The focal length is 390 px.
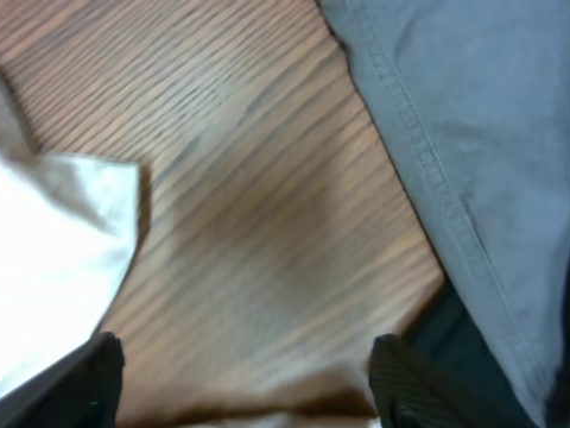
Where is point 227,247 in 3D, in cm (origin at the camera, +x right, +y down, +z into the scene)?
(-3.3, 1.9, 22.0)

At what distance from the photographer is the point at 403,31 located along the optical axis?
206mm

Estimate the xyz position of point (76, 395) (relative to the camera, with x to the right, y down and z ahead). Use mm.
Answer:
(-39, 34, 68)

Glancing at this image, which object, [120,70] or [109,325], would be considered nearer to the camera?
[120,70]

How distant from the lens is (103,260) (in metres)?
0.213

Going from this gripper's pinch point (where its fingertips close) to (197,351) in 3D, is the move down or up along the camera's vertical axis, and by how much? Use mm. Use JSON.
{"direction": "down", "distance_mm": 48}

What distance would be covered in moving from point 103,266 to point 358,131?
16.4 centimetres

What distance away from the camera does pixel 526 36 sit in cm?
21.1

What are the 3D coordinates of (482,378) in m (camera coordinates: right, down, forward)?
(0.118, 0.099, 0.243)

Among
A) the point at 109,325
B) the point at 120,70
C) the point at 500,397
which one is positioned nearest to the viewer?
the point at 120,70

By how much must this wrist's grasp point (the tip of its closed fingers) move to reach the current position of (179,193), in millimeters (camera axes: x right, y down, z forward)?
(-49, -46, 118)

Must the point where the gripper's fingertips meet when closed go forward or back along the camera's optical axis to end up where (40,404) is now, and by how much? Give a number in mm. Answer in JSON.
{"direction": "back", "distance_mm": 38}

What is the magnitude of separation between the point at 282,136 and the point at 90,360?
162 millimetres

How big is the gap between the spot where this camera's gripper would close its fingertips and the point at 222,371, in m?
0.154

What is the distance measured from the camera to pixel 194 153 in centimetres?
20.9

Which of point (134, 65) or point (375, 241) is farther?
point (375, 241)

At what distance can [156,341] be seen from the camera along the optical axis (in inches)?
8.82

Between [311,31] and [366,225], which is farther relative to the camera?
[366,225]

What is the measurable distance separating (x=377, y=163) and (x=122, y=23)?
157 millimetres

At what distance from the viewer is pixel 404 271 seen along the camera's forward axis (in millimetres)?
236

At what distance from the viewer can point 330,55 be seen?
8.28 inches

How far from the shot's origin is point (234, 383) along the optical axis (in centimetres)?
23.5

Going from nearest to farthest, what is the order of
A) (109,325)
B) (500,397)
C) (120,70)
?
(120,70), (109,325), (500,397)

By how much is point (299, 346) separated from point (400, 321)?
0.206 ft

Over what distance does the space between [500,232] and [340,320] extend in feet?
0.329

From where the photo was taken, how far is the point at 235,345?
231 mm

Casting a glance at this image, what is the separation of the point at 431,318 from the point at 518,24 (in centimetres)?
16.4
